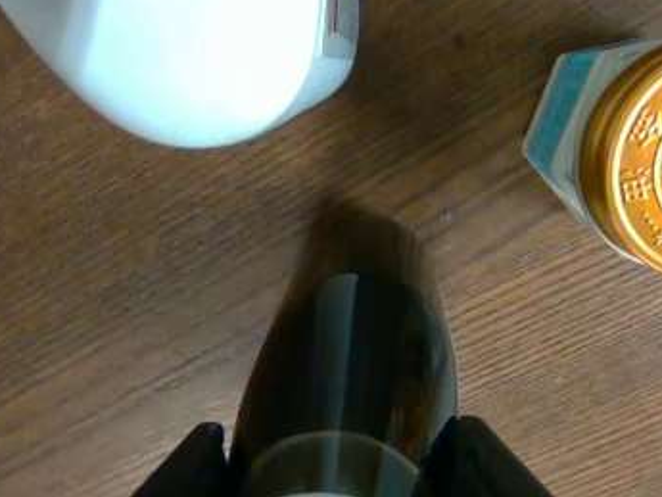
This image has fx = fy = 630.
Query: In this picture, how far from the camera is the spot at x=129, y=47?
(1) 5.4 centimetres
(2) 2.8 centimetres
Result: 1
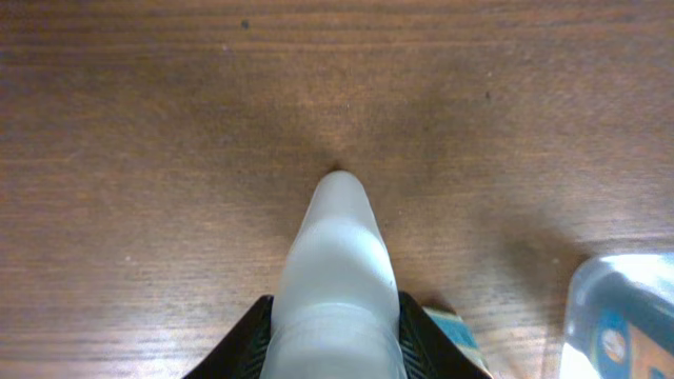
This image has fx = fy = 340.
Query: In this picture, how far from the camera is the spot at x=498, y=178?
(1) 81.7 centimetres
(2) 28.8 centimetres
(3) 17.1 centimetres
(4) 48.5 centimetres
Result: 3
